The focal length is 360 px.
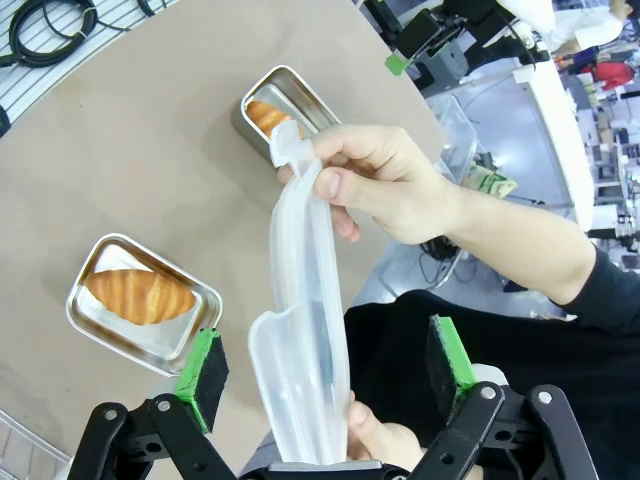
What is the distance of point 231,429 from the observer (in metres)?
0.509

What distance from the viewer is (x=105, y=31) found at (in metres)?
0.516

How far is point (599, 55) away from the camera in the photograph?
3.337 meters

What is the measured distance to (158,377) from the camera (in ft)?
1.478

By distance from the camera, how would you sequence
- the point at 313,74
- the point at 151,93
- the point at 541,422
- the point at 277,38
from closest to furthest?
the point at 541,422, the point at 151,93, the point at 277,38, the point at 313,74

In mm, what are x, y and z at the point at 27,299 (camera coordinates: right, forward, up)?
(-369, 351, -65)

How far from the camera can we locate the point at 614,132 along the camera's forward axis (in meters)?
4.533

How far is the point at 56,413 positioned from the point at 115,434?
17.62 inches

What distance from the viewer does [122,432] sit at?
0.078 meters

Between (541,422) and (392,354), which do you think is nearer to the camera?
(541,422)

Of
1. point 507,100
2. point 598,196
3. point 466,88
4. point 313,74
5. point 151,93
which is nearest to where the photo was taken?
point 151,93

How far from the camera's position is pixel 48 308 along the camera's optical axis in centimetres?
36.8

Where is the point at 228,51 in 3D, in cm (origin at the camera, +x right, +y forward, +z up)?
(-14.8, 51.9, 31.8)

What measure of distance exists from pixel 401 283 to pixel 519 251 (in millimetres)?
1694

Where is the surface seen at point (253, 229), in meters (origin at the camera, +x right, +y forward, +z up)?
(-0.100, 0.544, 0.028)

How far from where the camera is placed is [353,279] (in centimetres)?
65.6

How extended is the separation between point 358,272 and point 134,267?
38.8 cm

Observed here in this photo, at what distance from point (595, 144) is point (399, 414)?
21.741 feet

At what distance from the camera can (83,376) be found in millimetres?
389

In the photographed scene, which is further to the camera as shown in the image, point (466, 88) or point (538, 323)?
point (466, 88)

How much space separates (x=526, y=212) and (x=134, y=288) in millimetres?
450

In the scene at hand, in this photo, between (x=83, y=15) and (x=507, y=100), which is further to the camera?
(x=507, y=100)

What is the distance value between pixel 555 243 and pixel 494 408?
1.112 feet
